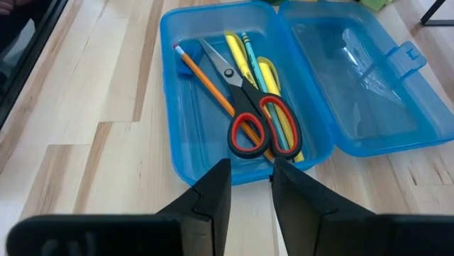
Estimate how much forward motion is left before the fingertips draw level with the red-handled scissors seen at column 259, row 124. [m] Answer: 0.114 meters
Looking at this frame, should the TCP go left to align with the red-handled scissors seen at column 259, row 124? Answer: no
